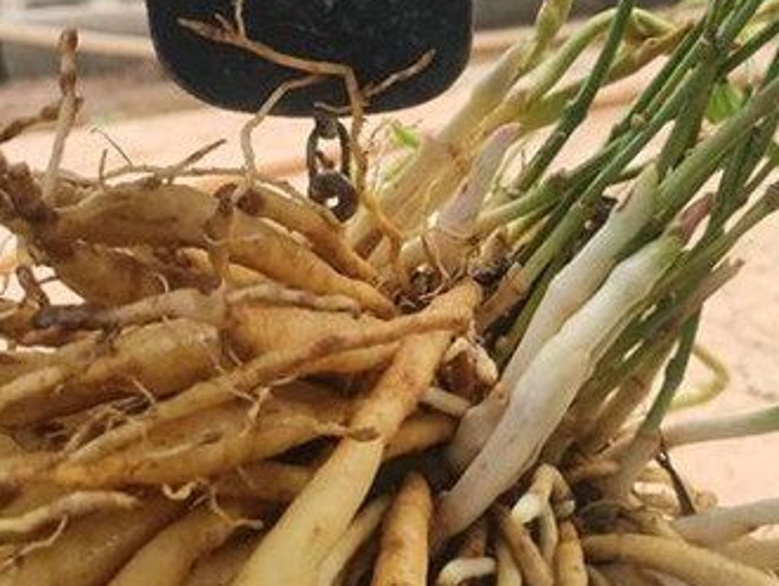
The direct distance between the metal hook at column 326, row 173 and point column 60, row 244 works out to 0.062 m.
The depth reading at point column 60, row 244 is 0.405 m.
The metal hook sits 0.452 m from the camera.
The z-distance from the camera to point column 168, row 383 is 0.413 m.
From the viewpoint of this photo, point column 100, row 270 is 0.416 m away.
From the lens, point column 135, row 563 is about 0.398 m away.
